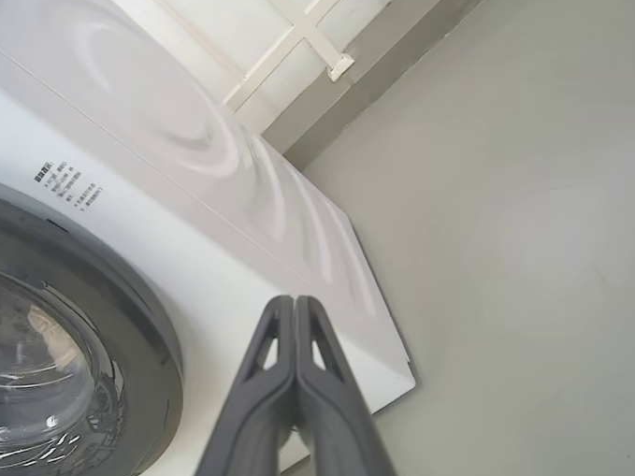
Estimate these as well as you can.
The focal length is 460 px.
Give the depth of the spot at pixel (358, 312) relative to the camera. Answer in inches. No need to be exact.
22
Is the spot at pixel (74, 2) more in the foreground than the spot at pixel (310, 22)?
Yes.
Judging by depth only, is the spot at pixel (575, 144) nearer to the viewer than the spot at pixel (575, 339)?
No.
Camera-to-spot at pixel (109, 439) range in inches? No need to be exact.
19
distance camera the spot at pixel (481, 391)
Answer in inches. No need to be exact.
21
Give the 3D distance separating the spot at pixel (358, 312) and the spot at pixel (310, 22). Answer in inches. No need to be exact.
29
